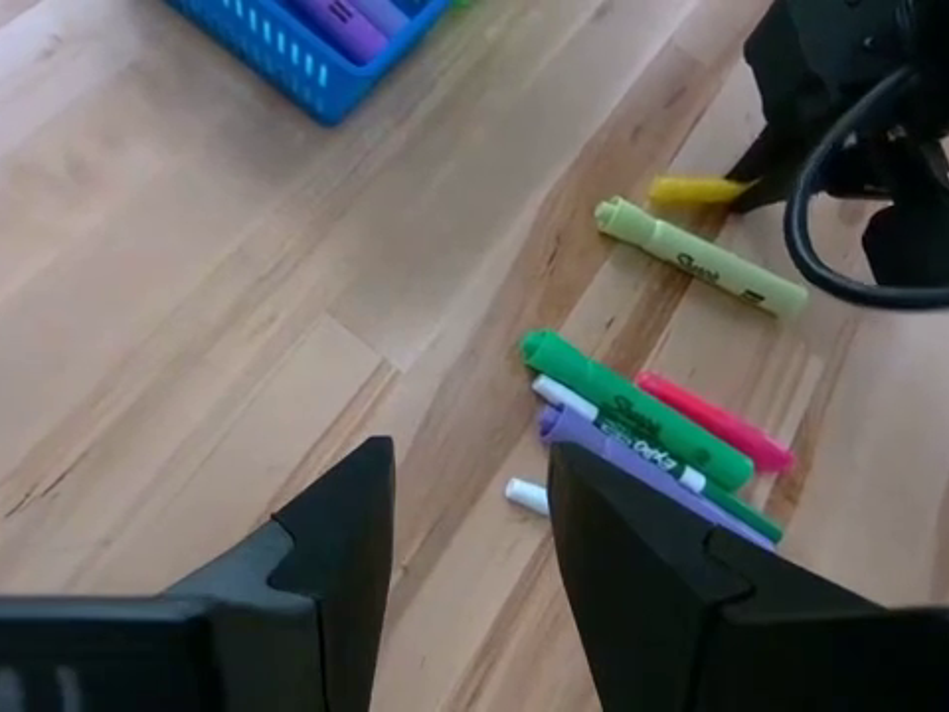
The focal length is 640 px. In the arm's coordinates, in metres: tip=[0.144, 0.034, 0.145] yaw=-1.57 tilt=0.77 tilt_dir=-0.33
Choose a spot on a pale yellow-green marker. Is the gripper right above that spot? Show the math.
Pale yellow-green marker: pixel (770, 293)
Where the gripper would land: (335, 548)
Offset right in the image ≈ 0.215 m
Offset up in the image ≈ 0.129 m
Image right, in the arm's axes = (cos(yaw), sin(yaw)) = (cos(-1.57), sin(-1.57)) = (0.001, -1.000)
Image up, in the arm's axes = (-sin(yaw), cos(yaw)) = (1.000, 0.001)
Move = offset right × image right + offset up × image up = 0.215 × (0.001, -1.000) + 0.129 × (1.000, 0.001) = (0.129, -0.215) m
Target = tip + move = (0.144, 0.034) + (0.129, -0.215) = (0.273, -0.181) m
Distance to move = √(0.129² + (-0.215)²) = 0.251 m
Lined up (within 0.02 m)? 0.251 ≥ 0.02, so no
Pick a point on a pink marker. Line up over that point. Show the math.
Pink marker: pixel (730, 428)
Where the gripper would land: (335, 548)
Offset right in the image ≈ 0.185 m
Offset up in the image ≈ 0.058 m
Image right, in the arm's axes = (cos(yaw), sin(yaw)) = (cos(-1.57), sin(-1.57)) = (0.001, -1.000)
Image up, in the arm's axes = (-sin(yaw), cos(yaw)) = (1.000, 0.001)
Move = offset right × image right + offset up × image up = 0.185 × (0.001, -1.000) + 0.058 × (1.000, 0.001) = (0.058, -0.185) m
Target = tip + move = (0.144, 0.034) + (0.058, -0.185) = (0.202, -0.151) m
Distance to move = √(0.058² + (-0.185)²) = 0.194 m
Lined up to begin with (within 0.02 m)? 0.194 ≥ 0.02, so no
